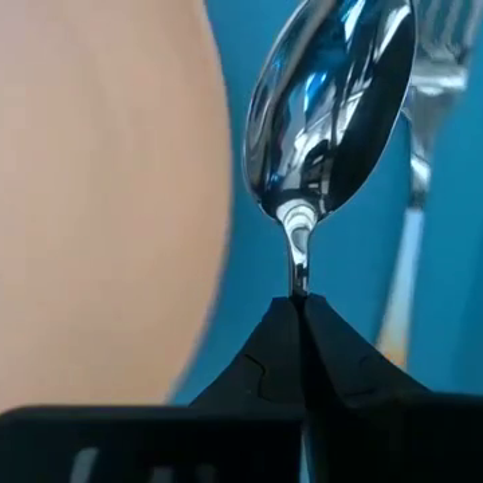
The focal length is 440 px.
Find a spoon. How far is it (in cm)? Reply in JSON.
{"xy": [330, 89], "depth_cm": 10.1}
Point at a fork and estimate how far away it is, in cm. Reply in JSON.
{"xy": [425, 98], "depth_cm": 14.6}
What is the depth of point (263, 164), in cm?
10.5
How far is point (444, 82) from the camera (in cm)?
14.4
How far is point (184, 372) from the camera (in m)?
0.17
